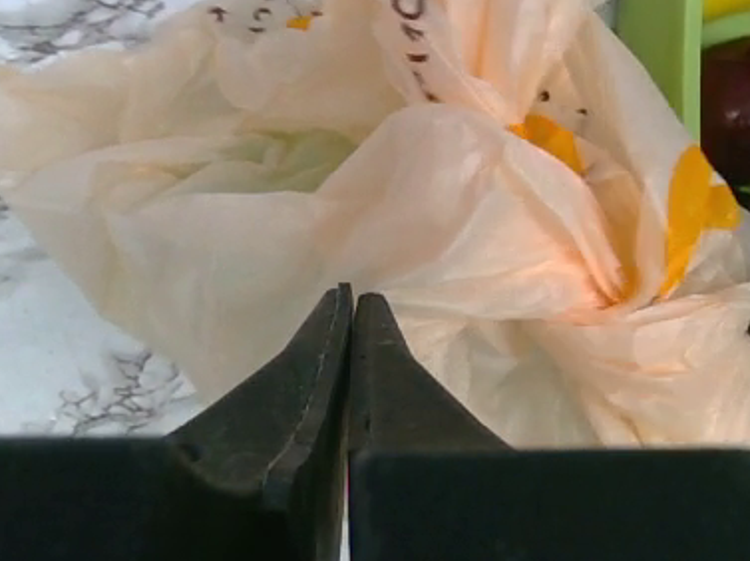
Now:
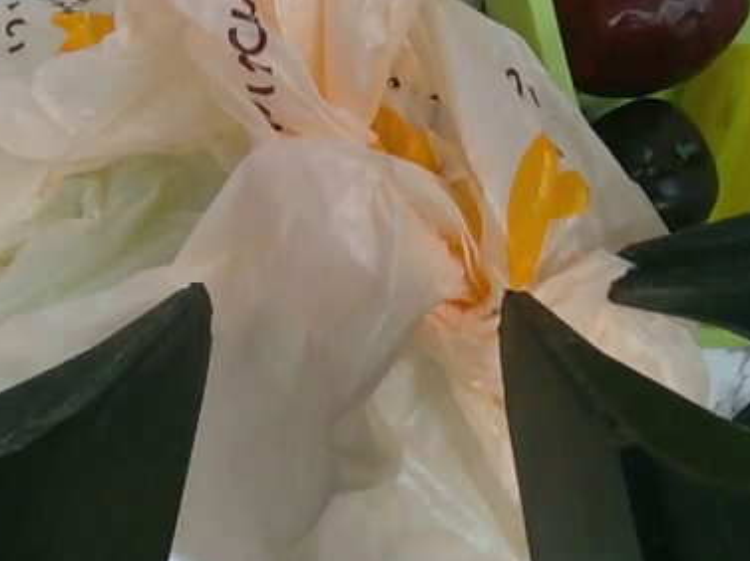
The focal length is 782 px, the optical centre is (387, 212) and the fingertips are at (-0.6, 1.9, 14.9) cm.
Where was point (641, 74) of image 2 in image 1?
[747, 166]
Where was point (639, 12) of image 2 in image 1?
out of view
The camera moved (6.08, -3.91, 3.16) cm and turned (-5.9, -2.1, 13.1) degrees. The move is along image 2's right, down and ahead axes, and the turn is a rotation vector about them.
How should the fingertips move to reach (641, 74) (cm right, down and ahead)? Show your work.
Match in image 1: (747, 166)
Lens distortion: small
Corrected for the turn = (747, 166) rotated by (5.9, 2.1, -13.1) degrees = (759, -4)
Shift in x = 759 − 641 = 118 px
Pixels from centre = 759 − 387 = 372 px
Depth = (focal length × move right − pixels from centre × move ahead) / shift = (782 × 6.08 − 372 × 3.16) / 118 = (4754.56 − 1175.52) / 118 = 3579.04 / 118 = 30.3 cm
Right of the camera = (x − centre x) × depth / focal length = (641 − 387) × 30.3 / 782 = 9.8 cm
Down from the camera = (y − centre y) × depth / focal length = (74 − 212) × 30.3 / 782 = -5.3 cm
Offset = (right, down, depth) − fingertips = (9.8, -5.3, 30.3) − (-0.6, 1.9, 14.9) = (10.4, -7.2, 15.4) cm
Would closing now pinch that exact spot? no
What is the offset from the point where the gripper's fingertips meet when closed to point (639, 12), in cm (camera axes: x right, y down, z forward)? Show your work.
Match in image 1: out of view, so can't triangulate
Depth ≈ 28.7 cm
Right of the camera = (x − centre x) × depth / focal length = (639 − 387) × 28.7 / 782 = 9.2 cm
Down from the camera = (y − centre y) × depth / focal length = (12 − 212) × 28.7 / 782 = -7.3 cm
Offset = (right, down, depth) − fingertips = (9.2, -7.3, 28.7) − (-0.6, 1.9, 14.9) = (9.8, -9.2, 13.8) cm
Would closing now pinch that exact spot? no
